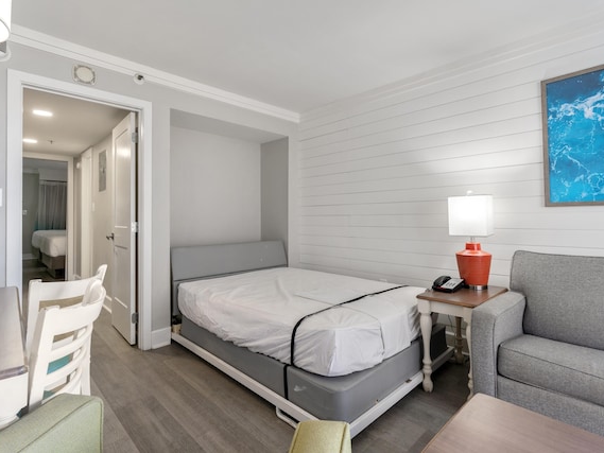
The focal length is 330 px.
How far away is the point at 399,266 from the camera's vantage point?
327cm

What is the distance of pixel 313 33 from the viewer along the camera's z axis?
2432 millimetres

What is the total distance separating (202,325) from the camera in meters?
2.70

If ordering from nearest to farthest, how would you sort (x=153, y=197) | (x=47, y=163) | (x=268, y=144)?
(x=153, y=197) → (x=268, y=144) → (x=47, y=163)

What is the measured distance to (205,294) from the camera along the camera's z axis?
278 cm

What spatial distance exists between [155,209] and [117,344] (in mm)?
1334

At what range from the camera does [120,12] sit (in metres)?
2.20

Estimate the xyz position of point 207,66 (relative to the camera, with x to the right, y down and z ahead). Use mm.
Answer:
(-845, -1435, 2967)

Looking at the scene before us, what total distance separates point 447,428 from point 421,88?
113 inches

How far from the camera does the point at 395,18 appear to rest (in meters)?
2.24

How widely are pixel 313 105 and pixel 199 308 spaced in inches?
104

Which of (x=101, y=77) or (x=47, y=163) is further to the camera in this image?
(x=47, y=163)

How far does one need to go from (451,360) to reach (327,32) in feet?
9.08

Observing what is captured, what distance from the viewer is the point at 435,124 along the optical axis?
9.82 feet

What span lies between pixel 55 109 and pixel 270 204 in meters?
2.55

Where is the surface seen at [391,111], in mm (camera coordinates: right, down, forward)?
(908, -1165, 3323)

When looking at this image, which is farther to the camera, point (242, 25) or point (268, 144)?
point (268, 144)

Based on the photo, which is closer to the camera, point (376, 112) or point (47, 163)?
point (376, 112)

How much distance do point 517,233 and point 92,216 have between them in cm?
549

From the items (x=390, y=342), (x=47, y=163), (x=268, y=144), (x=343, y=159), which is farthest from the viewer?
(x=47, y=163)

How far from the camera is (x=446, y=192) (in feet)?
9.60

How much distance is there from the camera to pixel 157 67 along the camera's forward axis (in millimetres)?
2998

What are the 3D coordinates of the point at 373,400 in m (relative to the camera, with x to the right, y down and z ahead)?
(0.41, 1.00, 1.87)
